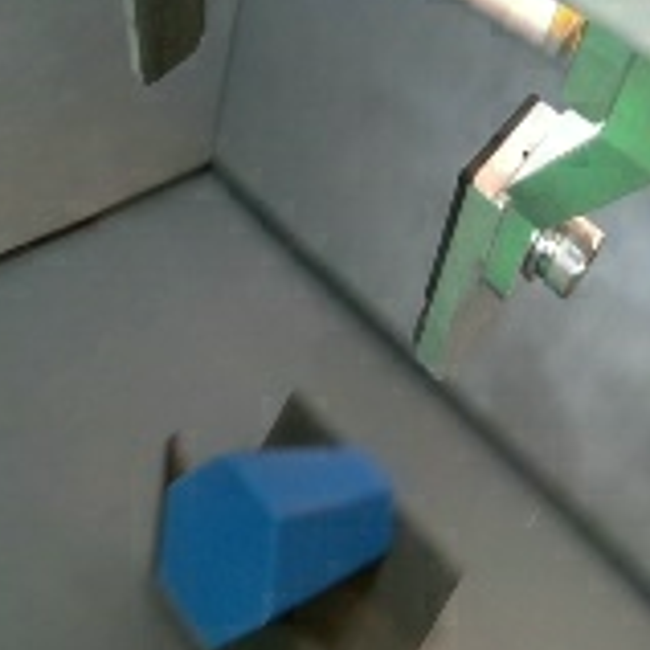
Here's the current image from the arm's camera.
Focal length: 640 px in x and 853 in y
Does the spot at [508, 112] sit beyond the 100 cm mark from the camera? No
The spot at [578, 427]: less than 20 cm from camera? No
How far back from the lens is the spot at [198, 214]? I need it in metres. Approx. 0.523 m
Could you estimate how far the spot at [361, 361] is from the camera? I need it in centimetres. Approx. 47.4 cm
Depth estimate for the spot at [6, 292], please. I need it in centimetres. Approx. 41.5 cm
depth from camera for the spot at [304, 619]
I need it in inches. Approx. 13.1 in
